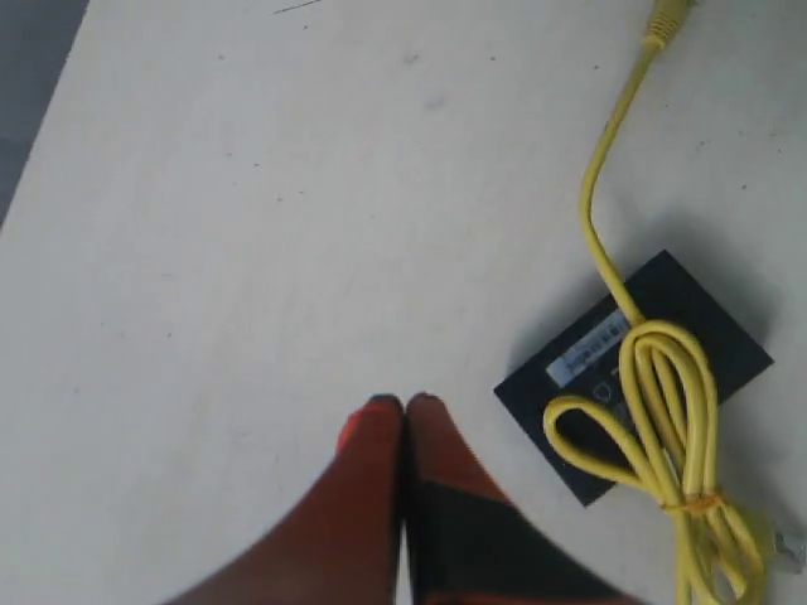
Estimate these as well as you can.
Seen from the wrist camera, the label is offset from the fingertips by 7 centimetres to the right.
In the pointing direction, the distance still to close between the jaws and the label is 11 centimetres.
